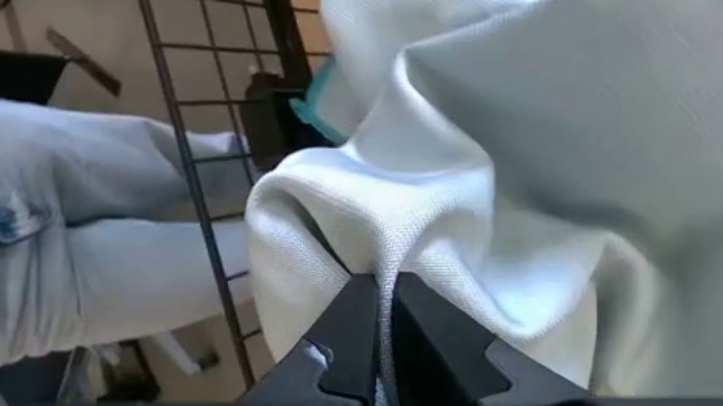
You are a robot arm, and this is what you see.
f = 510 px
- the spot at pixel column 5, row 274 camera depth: 55.0 centimeters.
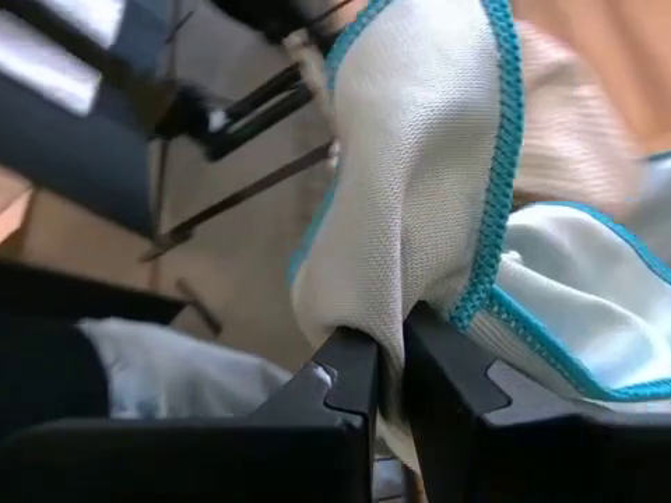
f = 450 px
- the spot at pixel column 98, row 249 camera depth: 291.9 centimeters.
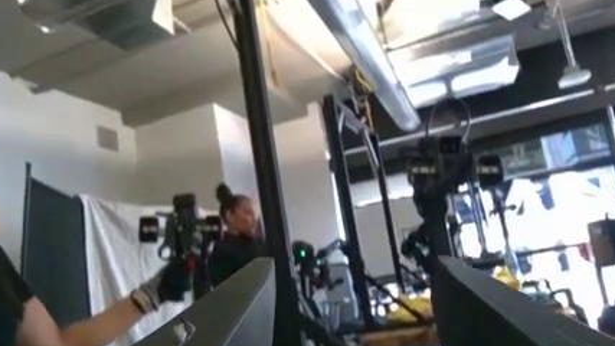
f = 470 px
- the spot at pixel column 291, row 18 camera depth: 385.4 centimeters.
